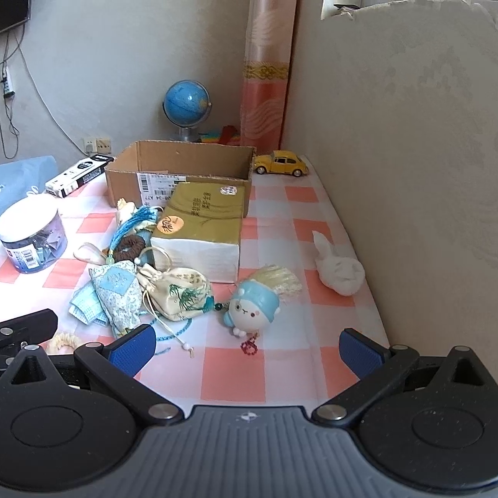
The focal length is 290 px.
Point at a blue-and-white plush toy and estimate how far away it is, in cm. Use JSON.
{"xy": [257, 298], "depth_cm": 25.9}
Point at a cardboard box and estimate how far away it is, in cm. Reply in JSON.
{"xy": [144, 175], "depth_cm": 38.4}
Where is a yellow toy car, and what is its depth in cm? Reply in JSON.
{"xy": [280, 161], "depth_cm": 55.0}
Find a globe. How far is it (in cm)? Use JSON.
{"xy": [186, 104], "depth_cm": 104.3}
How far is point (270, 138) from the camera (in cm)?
97.2
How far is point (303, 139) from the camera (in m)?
0.701
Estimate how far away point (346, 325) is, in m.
0.294
